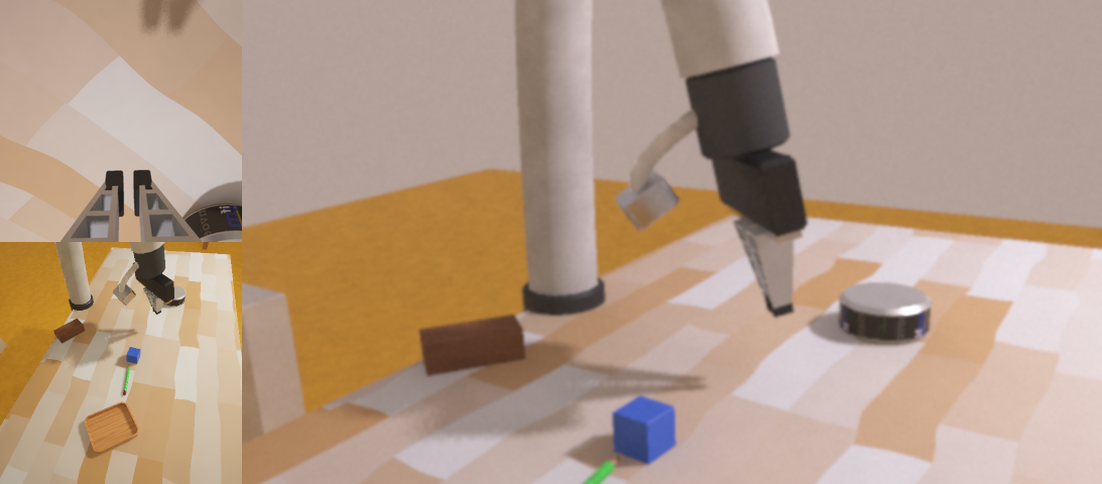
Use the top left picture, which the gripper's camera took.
<question>In this image, which is closer: pixel (177, 79) or pixel (104, 154)?</question>
<answer>Pixel (177, 79).</answer>
<question>In this image, which is closer: pixel (134, 153) or pixel (47, 24)?</question>
<answer>Pixel (47, 24).</answer>
<question>In this image, which is closer: pixel (199, 180) or pixel (137, 23)?</question>
<answer>Pixel (137, 23).</answer>
<question>depth from camera for pixel (47, 185)</question>
<answer>22.9 centimetres.</answer>
<question>Please give distance of pixel (134, 153) from pixel (137, 23).</question>
<answer>10.1 centimetres.</answer>
<question>Pixel (47, 24) and pixel (199, 180): distance?</question>
<answer>17.0 centimetres.</answer>
<question>What is the distance between pixel (177, 79) and pixel (104, 154), measured point to point?</question>
<answer>8.5 centimetres.</answer>
